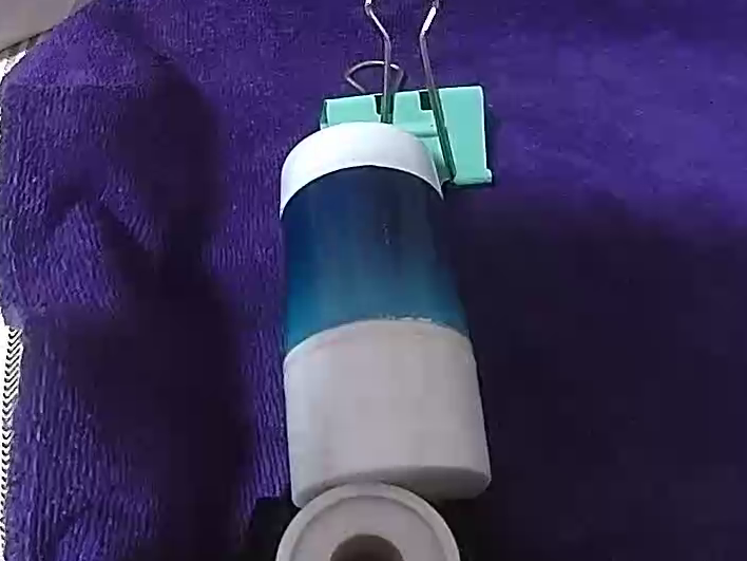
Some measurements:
> In a depth map from this camera where larger values mean farther, would the blue-and-white cylinder @ x=382, y=379 have a larger value than the teal binder clip?
no
> If you slide a card upward over the picture from the bottom, which of the teal binder clip or the blue-and-white cylinder @ x=382, y=379 disappears later?
the teal binder clip
> If the teal binder clip were picked up and set down right beside the blue-and-white cylinder @ x=382, y=379, would it have moved mostly toward the camera or away from the camera?
toward the camera
